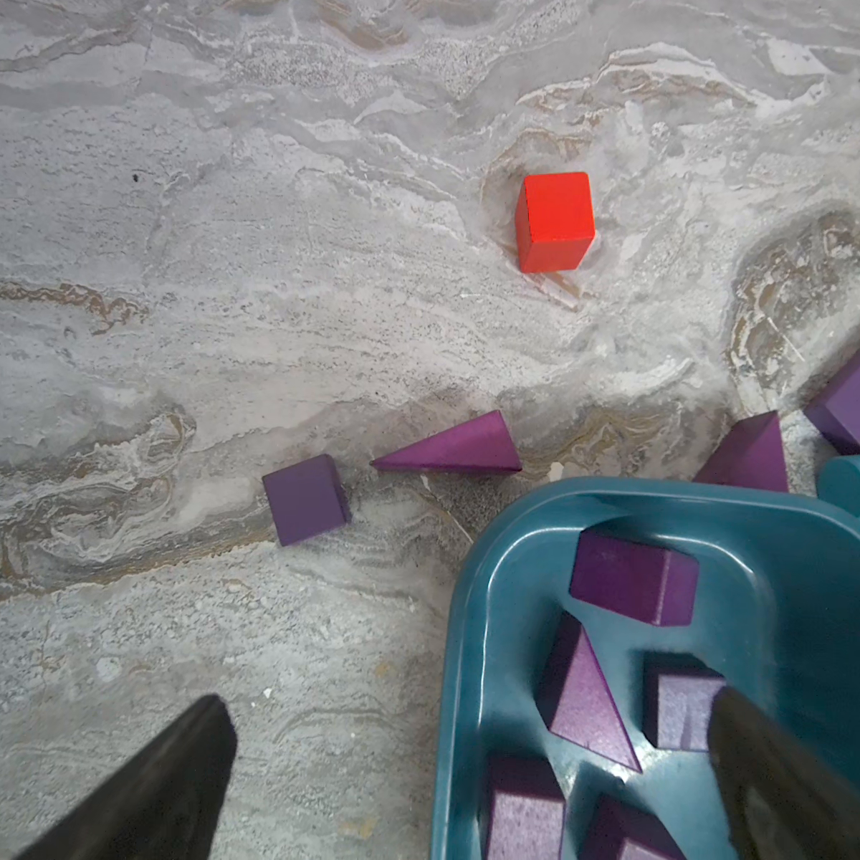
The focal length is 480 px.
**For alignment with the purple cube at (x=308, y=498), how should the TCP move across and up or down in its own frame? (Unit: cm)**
Go 6.9 centimetres to the left and 2.6 centimetres down.

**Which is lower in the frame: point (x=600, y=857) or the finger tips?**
In the frame, point (x=600, y=857) appears lower than the finger tips.

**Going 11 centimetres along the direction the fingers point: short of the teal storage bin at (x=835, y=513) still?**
nope

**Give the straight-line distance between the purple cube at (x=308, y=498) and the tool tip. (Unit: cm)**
That's about 13.3 centimetres.

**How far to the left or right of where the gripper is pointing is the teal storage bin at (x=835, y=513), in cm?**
Maybe 12.6 centimetres to the right.

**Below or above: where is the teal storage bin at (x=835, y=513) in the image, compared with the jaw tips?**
In the image, the teal storage bin at (x=835, y=513) is above the jaw tips.

